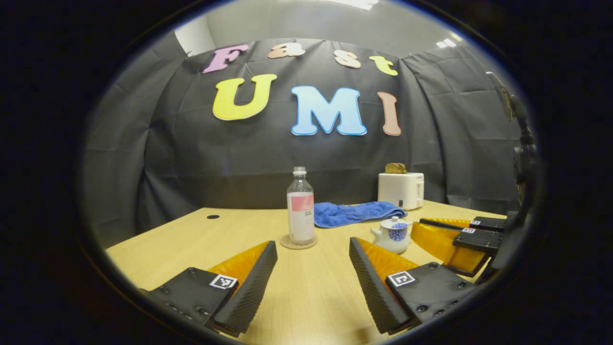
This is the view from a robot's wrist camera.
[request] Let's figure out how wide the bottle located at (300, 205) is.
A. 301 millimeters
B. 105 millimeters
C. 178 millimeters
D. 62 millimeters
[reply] D. 62 millimeters
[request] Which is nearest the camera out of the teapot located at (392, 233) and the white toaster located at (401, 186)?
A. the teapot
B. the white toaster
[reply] A. the teapot
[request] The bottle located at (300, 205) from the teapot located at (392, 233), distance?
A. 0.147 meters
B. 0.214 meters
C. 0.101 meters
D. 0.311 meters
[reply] B. 0.214 meters
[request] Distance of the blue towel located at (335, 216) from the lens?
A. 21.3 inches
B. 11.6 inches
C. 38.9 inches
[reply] A. 21.3 inches
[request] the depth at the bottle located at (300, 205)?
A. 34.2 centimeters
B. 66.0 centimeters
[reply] A. 34.2 centimeters
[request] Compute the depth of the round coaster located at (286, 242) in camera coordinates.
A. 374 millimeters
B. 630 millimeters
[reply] A. 374 millimeters
